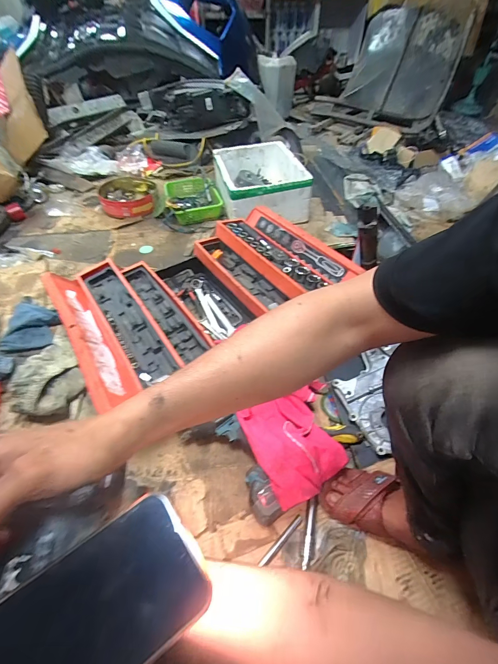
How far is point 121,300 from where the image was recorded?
77.1cm

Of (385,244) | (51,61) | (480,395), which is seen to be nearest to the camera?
(480,395)

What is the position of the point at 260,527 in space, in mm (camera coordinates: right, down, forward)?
(22, 371, 592)

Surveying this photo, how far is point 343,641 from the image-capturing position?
241 millimetres

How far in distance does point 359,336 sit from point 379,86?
2.529 m

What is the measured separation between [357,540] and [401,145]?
6.249 feet

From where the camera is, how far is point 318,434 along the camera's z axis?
67.1cm

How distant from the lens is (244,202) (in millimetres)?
1142

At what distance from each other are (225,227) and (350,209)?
27.35 inches

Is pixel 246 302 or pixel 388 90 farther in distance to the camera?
pixel 388 90

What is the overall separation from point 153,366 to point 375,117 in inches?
91.96

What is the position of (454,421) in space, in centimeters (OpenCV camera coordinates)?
(17.9, 7.8, 27.3)

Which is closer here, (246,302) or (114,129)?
(246,302)

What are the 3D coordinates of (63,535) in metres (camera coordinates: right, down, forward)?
(-0.130, 0.142, 0.219)

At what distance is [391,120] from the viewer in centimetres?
204.7

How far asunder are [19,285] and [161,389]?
3.519 ft

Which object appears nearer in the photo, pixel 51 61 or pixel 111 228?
pixel 111 228

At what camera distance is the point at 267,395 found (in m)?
0.314

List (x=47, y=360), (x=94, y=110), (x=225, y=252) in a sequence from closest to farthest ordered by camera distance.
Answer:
(x=47, y=360), (x=225, y=252), (x=94, y=110)

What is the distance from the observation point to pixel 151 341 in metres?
0.688

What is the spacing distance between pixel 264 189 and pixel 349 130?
55.57 inches

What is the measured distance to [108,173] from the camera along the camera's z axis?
1.561 metres

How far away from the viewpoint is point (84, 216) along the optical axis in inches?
53.71
